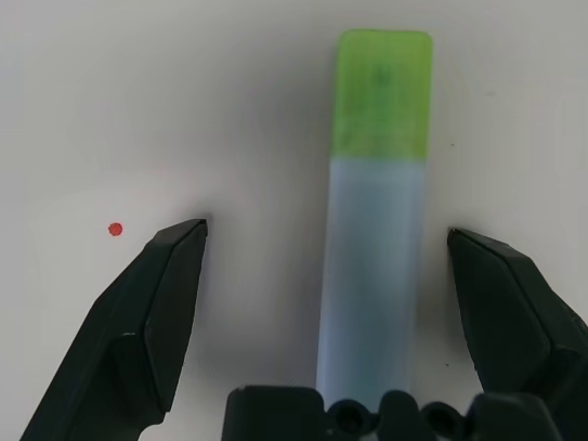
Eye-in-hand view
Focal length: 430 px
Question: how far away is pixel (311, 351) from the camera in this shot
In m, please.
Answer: 0.118 m

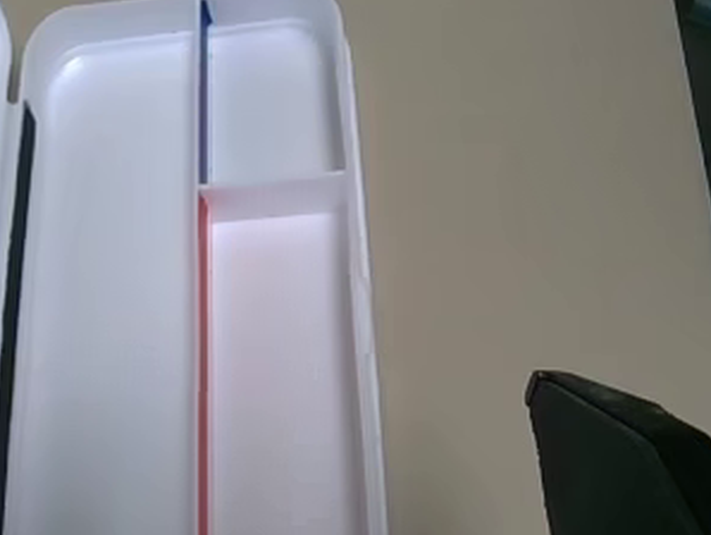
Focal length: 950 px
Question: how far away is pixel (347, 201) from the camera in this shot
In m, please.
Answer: 0.234 m

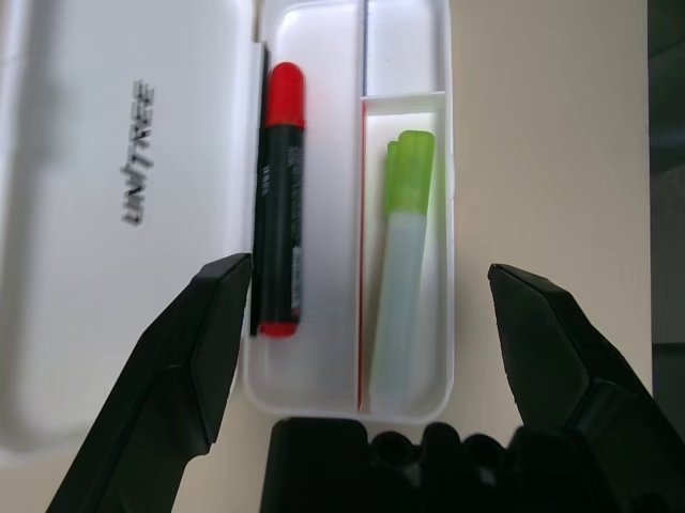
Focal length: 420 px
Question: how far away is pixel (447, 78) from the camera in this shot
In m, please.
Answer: 0.186 m

